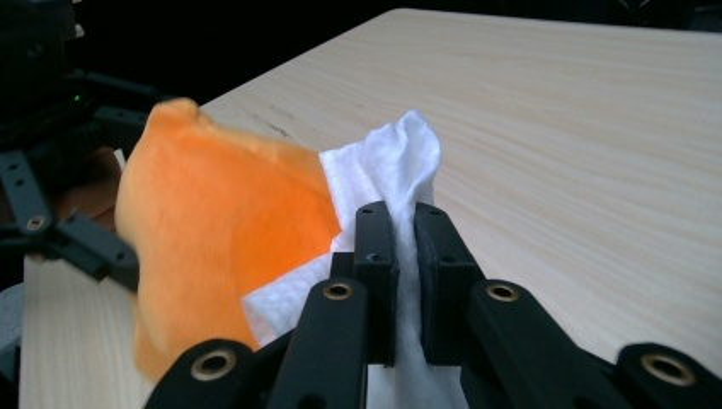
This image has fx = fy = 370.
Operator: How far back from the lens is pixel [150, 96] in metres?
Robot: 0.196 m
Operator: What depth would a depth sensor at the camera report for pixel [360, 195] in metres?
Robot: 0.125 m
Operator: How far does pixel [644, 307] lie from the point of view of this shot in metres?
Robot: 0.177 m
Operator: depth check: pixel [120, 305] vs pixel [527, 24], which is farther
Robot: pixel [527, 24]
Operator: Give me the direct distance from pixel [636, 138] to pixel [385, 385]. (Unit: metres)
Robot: 0.278 m
